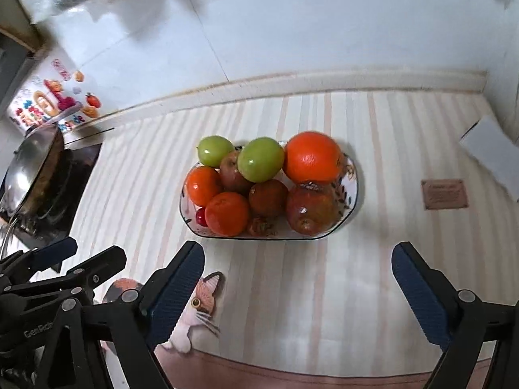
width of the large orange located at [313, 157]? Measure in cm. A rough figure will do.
7

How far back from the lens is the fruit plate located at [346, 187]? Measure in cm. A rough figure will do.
34

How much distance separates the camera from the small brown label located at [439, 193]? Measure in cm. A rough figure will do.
33

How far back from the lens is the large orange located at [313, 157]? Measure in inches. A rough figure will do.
12

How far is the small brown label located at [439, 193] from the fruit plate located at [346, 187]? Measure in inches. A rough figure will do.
6

